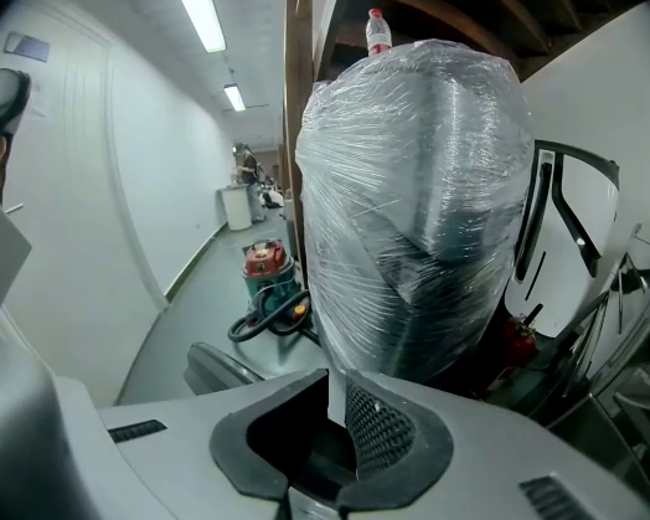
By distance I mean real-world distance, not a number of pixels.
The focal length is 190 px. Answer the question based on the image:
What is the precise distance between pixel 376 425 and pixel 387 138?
14.38 inches

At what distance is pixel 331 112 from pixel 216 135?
3.85 metres

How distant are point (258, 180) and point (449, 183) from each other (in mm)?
3823

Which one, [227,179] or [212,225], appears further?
[227,179]

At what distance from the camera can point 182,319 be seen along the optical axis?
116.3 cm

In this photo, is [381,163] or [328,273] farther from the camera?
[328,273]

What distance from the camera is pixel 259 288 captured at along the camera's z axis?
101.6cm

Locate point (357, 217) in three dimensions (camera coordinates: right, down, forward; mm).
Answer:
(67, -88, 383)

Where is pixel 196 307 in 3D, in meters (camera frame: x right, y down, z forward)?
(-1.020, 0.349, 1.299)

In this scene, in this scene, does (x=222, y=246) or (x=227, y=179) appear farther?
(x=227, y=179)

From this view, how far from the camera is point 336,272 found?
50.1cm

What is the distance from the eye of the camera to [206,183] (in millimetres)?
2571

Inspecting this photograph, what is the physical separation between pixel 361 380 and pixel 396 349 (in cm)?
36.1

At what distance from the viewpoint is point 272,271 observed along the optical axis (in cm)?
101.6

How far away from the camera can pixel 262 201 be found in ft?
13.51

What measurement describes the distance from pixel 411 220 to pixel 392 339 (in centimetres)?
25.8

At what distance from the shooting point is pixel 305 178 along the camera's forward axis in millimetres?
610

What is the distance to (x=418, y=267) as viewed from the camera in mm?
317

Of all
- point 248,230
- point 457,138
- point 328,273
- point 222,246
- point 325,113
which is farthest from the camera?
point 248,230

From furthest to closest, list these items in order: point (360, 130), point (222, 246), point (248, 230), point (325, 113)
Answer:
point (248, 230) → point (222, 246) → point (325, 113) → point (360, 130)

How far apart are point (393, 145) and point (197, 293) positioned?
1779 mm

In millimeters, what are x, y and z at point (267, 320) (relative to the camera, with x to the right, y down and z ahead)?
(-271, 278, 823)

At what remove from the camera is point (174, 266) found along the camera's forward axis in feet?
5.14
